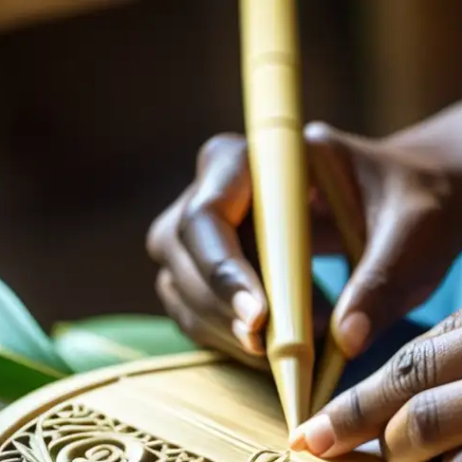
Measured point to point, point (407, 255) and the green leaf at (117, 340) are 128 millimetres apart.
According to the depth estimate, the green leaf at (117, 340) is 667 millimetres from the camera.
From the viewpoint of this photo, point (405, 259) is 618 millimetres away.
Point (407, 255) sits 620 millimetres from the camera.
